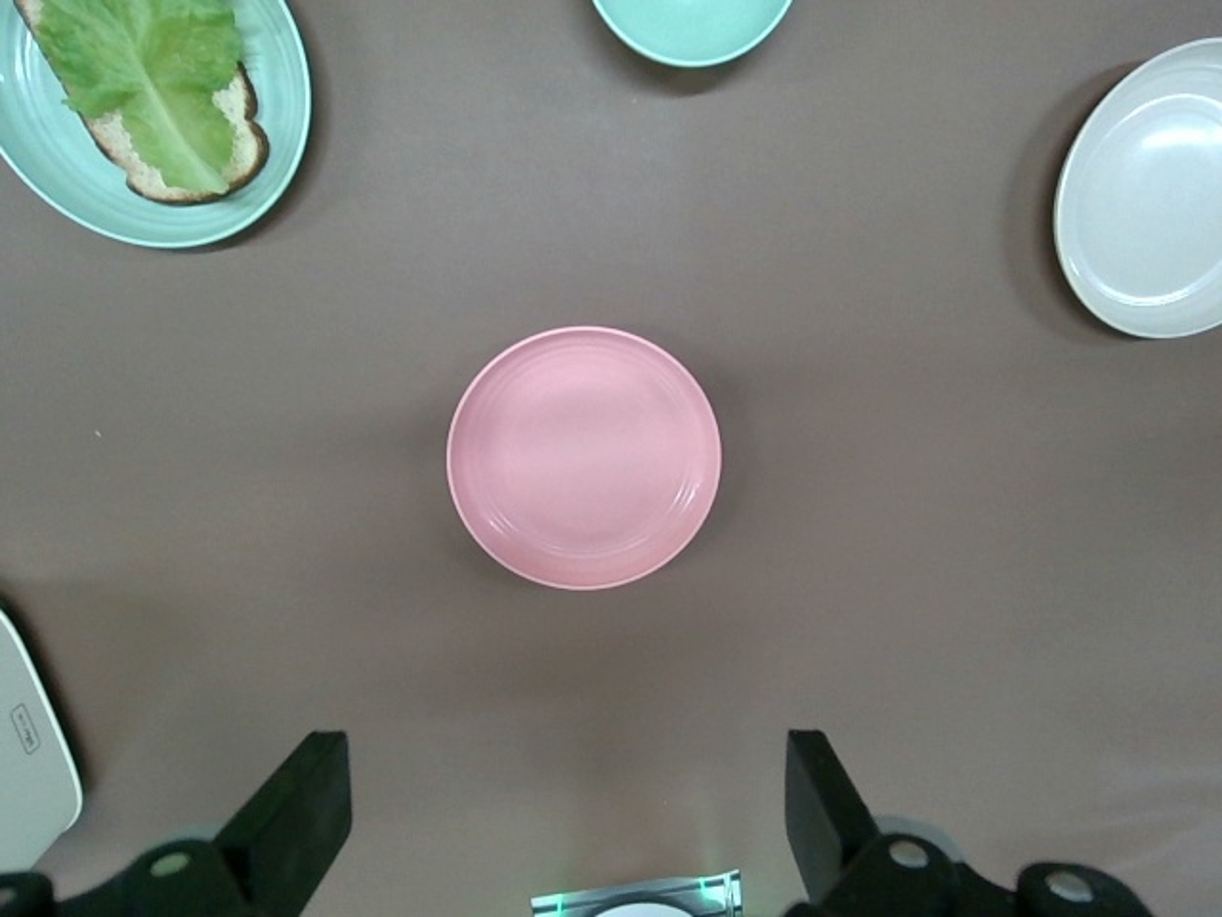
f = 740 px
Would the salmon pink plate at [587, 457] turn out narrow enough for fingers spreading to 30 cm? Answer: Yes
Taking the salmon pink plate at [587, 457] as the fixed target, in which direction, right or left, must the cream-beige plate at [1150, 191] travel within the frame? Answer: left
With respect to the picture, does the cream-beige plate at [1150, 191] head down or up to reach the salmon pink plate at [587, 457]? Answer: down
